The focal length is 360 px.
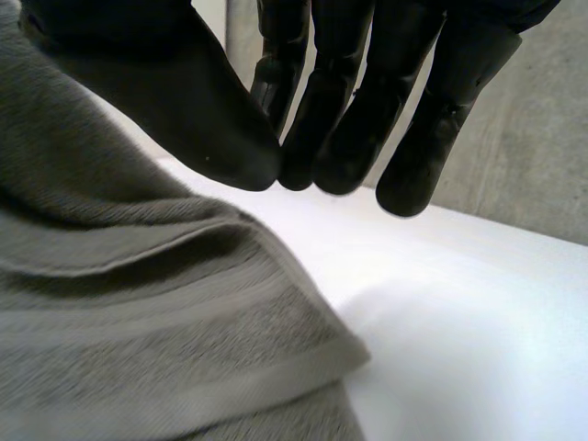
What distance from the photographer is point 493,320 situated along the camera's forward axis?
0.276m

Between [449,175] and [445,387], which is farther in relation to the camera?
[449,175]

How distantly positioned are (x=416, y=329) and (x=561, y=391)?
0.282 feet

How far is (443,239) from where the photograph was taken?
1.442ft

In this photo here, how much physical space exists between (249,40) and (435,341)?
0.708 metres

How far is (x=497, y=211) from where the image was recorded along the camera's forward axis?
0.503 m

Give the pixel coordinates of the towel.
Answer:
(139, 322)

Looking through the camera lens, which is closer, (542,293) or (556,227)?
(542,293)

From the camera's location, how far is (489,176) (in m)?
0.502

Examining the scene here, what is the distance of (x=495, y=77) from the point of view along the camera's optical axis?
1.549 ft

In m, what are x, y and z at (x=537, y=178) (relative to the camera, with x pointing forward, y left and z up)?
(0.464, -0.320, 0.050)

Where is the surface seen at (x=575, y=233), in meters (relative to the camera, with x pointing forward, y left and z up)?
(0.449, -0.357, -0.020)

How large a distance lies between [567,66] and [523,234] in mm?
207

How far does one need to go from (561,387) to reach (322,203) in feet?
1.226

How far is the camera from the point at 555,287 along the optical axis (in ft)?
1.137

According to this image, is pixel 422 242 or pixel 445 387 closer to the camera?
pixel 445 387

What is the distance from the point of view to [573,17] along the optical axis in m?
0.410

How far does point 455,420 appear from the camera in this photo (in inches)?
7.03
